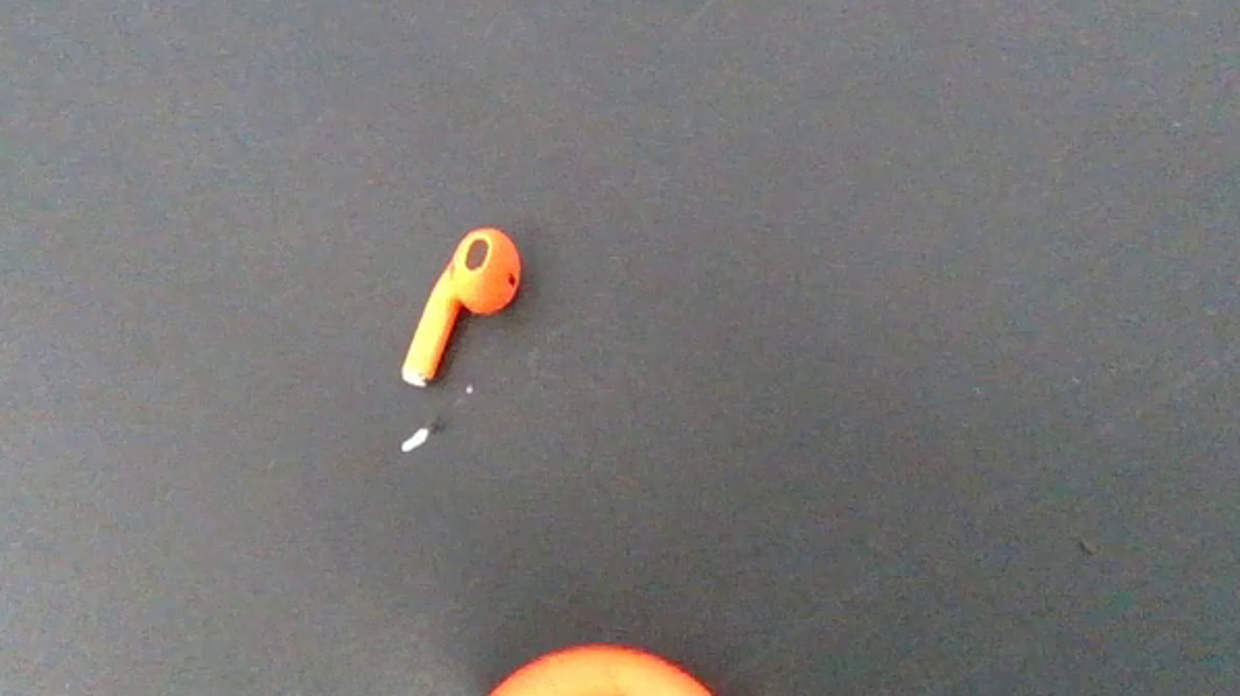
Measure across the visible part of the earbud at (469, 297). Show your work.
Real span ≈ 3.2 cm
Endpoints: (419, 384), (505, 237)
Apparent span = sqrt((505 - 419)^2 + (384 - 237)^2) = 170 px
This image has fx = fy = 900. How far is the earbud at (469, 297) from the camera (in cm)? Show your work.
Distance from the camera = focal length * real span / apparent span = 900 * 3.2 / 170 = 16.9 cm
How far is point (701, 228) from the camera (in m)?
0.174
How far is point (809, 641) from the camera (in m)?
0.152
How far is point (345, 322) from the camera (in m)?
0.184
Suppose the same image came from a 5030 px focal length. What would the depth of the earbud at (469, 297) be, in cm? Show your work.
Distance from the camera = focal length * real span / apparent span = 5030 * 3.2 / 170 = 94.7 cm
